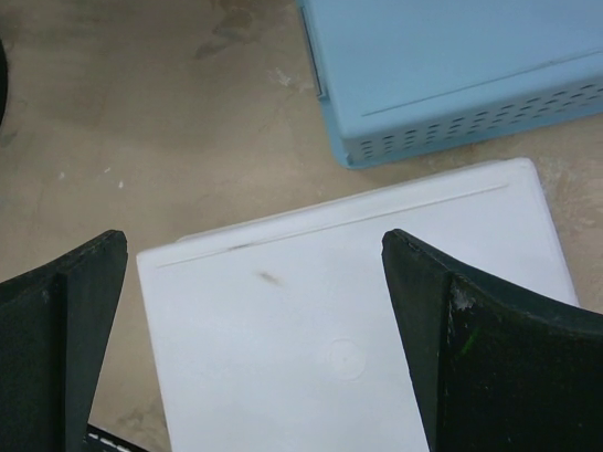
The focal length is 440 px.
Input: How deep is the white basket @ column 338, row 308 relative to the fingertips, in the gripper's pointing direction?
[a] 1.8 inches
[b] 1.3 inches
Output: b
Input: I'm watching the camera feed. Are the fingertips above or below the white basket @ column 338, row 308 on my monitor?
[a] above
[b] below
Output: a
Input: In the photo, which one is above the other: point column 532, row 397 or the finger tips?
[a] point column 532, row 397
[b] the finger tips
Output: b
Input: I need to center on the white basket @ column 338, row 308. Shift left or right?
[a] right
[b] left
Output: a
